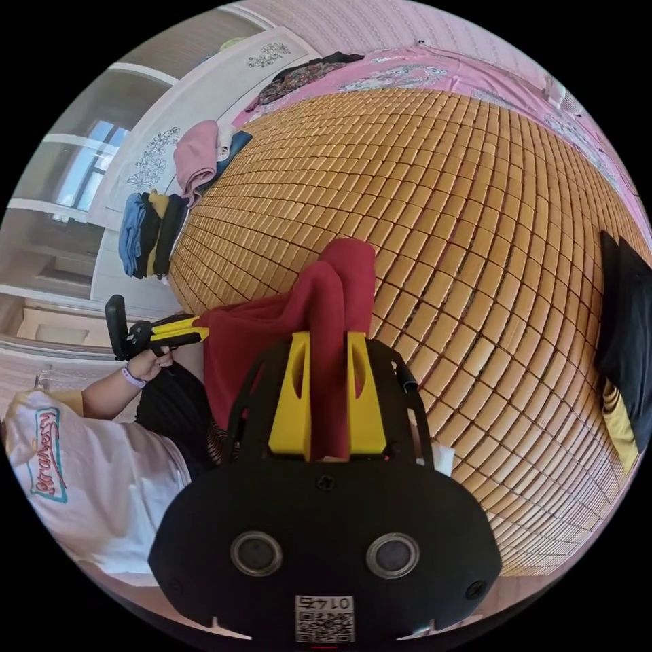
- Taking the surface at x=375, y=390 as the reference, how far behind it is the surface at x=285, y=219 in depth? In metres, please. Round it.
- 0.22 meters
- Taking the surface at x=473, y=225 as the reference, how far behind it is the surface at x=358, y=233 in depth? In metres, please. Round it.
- 0.07 meters
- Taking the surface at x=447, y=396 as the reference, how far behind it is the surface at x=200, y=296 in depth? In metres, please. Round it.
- 0.23 meters
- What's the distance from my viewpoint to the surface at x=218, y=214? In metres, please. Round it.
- 0.41 meters
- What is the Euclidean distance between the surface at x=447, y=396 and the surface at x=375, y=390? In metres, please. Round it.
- 0.14 meters
